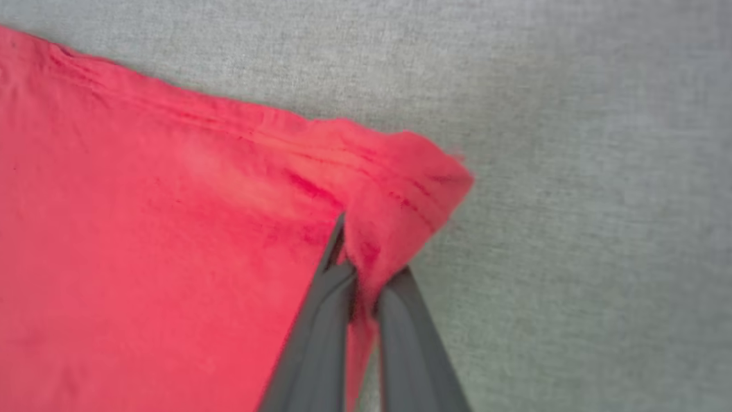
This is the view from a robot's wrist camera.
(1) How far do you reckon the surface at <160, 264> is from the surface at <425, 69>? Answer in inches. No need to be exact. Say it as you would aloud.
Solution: six inches
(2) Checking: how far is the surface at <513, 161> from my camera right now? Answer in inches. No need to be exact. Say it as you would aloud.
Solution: five inches
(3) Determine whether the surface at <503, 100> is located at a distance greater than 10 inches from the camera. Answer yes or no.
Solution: no
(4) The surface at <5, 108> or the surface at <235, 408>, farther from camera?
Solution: the surface at <5, 108>
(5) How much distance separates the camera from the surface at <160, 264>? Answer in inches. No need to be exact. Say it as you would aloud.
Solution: six inches
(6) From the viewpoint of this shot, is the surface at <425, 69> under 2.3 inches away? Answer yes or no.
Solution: no
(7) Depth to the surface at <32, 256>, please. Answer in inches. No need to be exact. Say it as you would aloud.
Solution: seven inches
